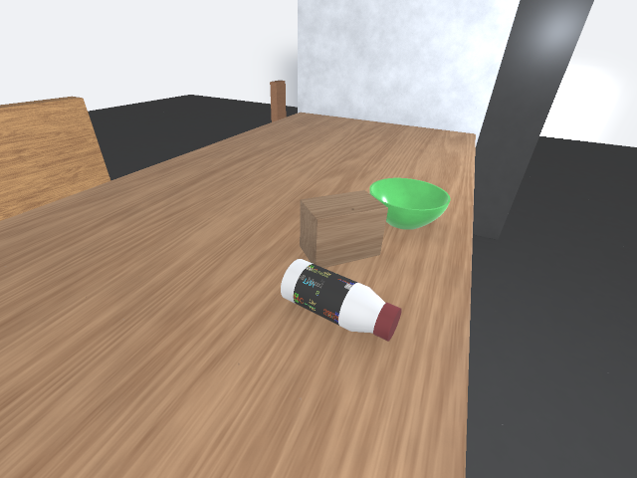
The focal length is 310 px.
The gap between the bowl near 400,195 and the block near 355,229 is 0.027 metres.
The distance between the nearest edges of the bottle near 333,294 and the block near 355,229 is 0.027 metres.
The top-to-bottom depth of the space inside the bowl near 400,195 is 0.044 metres.
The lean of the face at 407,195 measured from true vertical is 34 degrees.
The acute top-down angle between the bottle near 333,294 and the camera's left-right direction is 33 degrees.
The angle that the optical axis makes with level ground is 32 degrees.
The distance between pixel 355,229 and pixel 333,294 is 0.105 metres.
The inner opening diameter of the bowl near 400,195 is 0.106 metres.
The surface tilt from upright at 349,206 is 90 degrees.
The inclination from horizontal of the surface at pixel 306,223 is 90 degrees.
